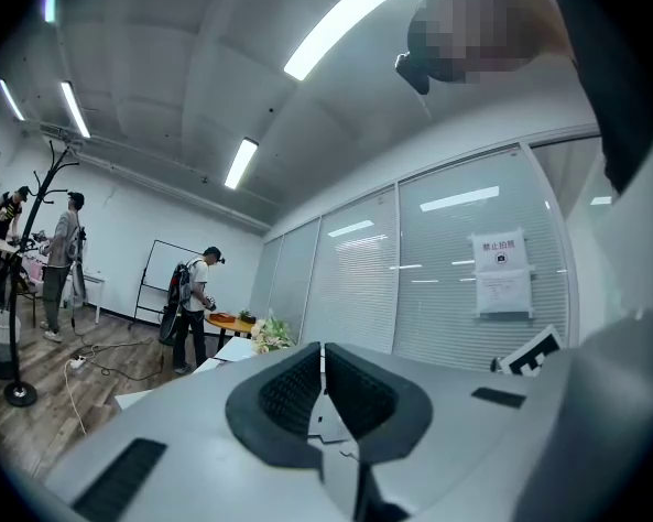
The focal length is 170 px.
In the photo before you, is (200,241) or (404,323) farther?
(200,241)

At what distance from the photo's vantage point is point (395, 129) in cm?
165.9

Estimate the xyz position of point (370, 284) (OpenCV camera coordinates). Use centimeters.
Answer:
(39.8, 21.5, 147.0)

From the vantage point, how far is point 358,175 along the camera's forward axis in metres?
1.976

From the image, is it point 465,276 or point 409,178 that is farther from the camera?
point 409,178

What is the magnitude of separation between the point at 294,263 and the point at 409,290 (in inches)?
74.22

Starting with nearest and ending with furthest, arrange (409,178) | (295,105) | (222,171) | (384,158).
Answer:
(409,178) → (384,158) → (295,105) → (222,171)

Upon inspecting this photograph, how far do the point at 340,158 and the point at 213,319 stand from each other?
3169mm

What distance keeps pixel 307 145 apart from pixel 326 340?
3066 millimetres

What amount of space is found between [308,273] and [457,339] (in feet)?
5.968

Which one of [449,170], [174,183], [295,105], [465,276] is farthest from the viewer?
[174,183]

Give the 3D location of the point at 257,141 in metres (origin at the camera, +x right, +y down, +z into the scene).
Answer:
(-1.306, -2.274, 2.599)

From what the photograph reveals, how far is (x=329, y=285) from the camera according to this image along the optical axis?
1891 millimetres

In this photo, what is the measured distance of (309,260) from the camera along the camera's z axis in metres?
2.343

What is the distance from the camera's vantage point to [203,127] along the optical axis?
2236mm

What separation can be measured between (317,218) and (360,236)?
3.162ft

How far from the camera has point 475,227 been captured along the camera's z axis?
0.902 m

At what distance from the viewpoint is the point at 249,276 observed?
4041 millimetres

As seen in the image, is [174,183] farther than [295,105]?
Yes

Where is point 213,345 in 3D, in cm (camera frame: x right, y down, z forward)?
(-231.1, 174.3, 279.2)

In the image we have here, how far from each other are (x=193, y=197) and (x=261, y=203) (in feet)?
5.721

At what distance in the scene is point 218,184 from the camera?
3.448 metres

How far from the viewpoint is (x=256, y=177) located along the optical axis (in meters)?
3.575
